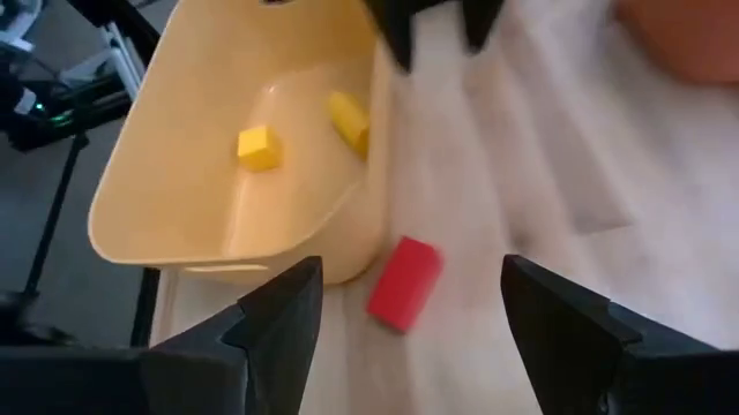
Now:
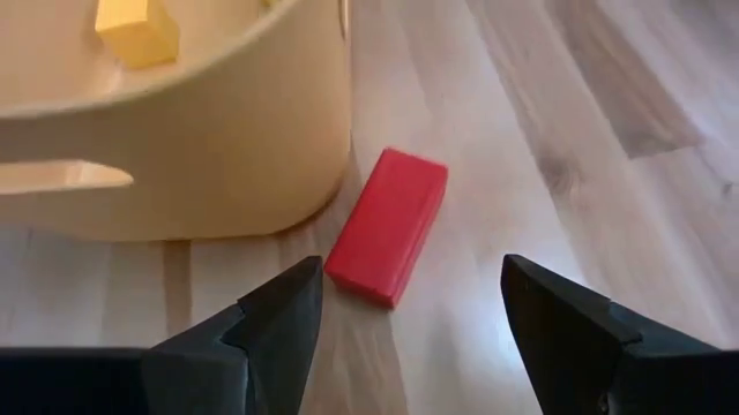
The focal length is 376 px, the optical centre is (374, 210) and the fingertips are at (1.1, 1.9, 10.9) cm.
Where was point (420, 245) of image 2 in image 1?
[426, 295]
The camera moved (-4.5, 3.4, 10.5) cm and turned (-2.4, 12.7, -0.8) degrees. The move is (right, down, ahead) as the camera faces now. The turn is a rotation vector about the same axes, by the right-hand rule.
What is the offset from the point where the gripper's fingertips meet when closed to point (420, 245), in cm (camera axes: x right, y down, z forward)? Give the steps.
In image 1: (426, 295)
Lens distortion: small
Corrected for the turn = (426, 295) rotated by (2.4, -12.7, 0.8) degrees = (341, 278)
Parallax in x = 341 - 420 = -79 px
Pixels from centre = 341 - 374 = -33 px
Depth = (focal length · move right - pixels from centre · move ahead) / parallax = (376 · (-4.5) - (-33) · 10.5) / (-79) = (-1692 - (-346.5)) / (-79) = -1345.5 / (-79) = 17.0 cm
Right of the camera = (x - centre x) · depth / focal length = (420 - 374) · 17.0 / 376 = 2.1 cm
Down from the camera = (y - centre y) · depth / focal length = (245 - 210) · 17.0 / 376 = 1.6 cm
Offset = (right, down, depth) - fingertips = (2.1, 1.6, 17.0) - (1.1, 1.9, 10.9) = (1.0, -0.3, 6.1) cm
Between the fingers? no
